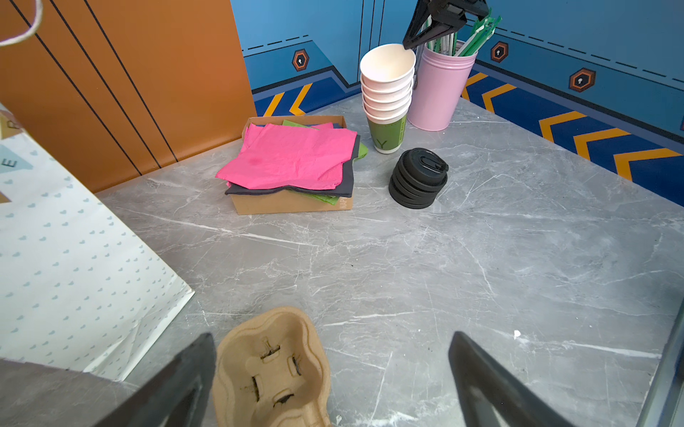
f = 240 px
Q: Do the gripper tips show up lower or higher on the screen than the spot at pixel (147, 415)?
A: higher
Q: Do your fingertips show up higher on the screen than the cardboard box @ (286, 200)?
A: no
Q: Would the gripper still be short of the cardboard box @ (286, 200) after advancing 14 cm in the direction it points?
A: yes
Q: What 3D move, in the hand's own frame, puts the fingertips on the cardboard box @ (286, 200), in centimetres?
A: 7.5 cm left; 8.2 cm down; 30.7 cm forward
